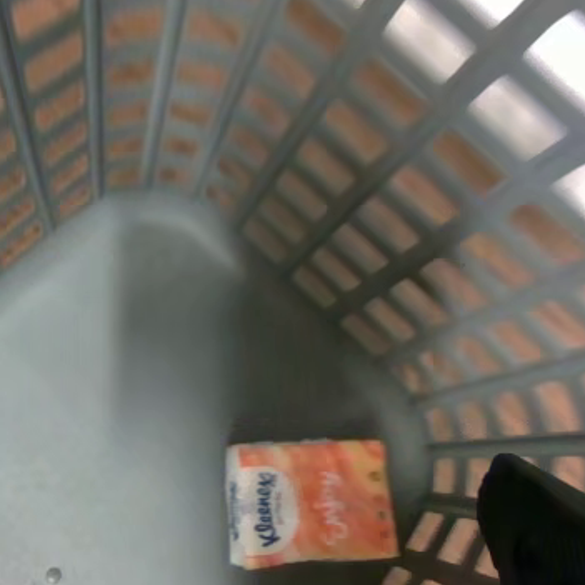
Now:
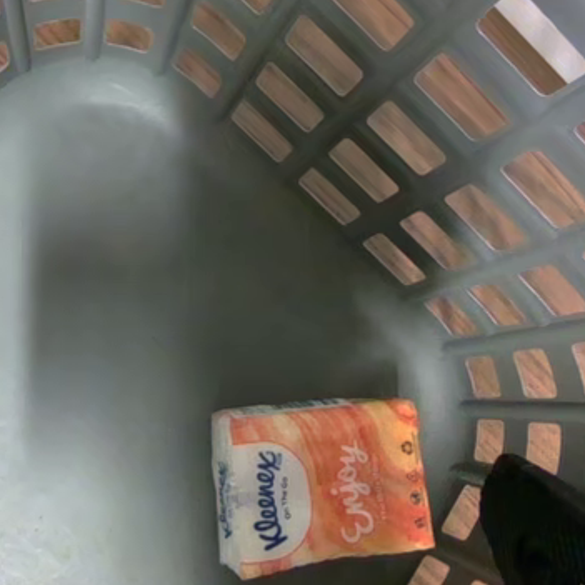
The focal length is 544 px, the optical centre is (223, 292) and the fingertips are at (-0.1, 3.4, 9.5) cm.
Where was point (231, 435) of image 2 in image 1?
[239, 460]
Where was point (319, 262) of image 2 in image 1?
[313, 337]
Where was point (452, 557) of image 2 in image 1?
[412, 566]
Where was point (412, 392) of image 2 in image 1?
[386, 437]
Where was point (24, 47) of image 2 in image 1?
[100, 182]
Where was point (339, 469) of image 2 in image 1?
[321, 489]
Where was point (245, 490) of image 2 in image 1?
[249, 501]
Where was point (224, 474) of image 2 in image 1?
[233, 490]
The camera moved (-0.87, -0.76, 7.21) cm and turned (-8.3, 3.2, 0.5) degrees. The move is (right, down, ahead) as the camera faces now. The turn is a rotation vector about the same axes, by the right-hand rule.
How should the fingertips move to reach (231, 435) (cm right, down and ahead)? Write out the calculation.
Match in image 1: (239, 460)
Lens distortion: small
Without the rotation = (239, 460) rotated by (8.3, -3.2, -0.5) degrees = (210, 377)
Parallax in y = 377 − 435 = -58 px
Pixels from centre = 377 − 292 = 85 px
Depth = (focal length × move down − pixels from centre × move ahead) ÷ parallax = (544 × (-0.76) − 85 × 7.21) ÷ (-58) = (-413.44 − 612.85) ÷ (-58) = -1026.29 ÷ (-58) = 17.7 cm
Right of the camera = (x − centre x) × depth ÷ focal length = (231 − 223) × 17.7 ÷ 544 = 0.3 cm
Down from the camera = (y − centre y) × depth ÷ focal length = (435 − 292) × 17.7 ÷ 544 = 4.7 cm
From the fingertips = (right, down, depth) − fingertips = (0.3, 4.7, 17.7) − (-0.1, 3.4, 9.5) = (0.4, 1.3, 8.2) cm
Is that point where the fingertips would close? no
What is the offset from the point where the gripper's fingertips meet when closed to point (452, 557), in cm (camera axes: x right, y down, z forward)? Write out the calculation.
Match in image 1: (412, 566)
Lens distortion: small
Without the rotation = (412, 566) rotated by (8.3, -3.2, -0.5) degrees = (371, 468)
Parallax in y = 468 − 557 = -89 px
Pixels from centre = 468 − 292 = 176 px
Depth = (focal length × move down − pixels from centre × move ahead) ÷ parallax = (544 × (-0.76) − 176 × 7.21) ÷ (-89) = (-413.44 − 1268.96) ÷ (-89) = -1682.4 ÷ (-89) = 18.9 cm
Right of the camera ≈ 8.1 cm
Down from the camera ≈ 9.3 cm
From the fingertips = (right, down, depth) − fingertips = (8.1, 9.3, 18.9) − (-0.1, 3.4, 9.5) = (8.2, 5.9, 9.4) cm
Is that point where the fingertips would close? no
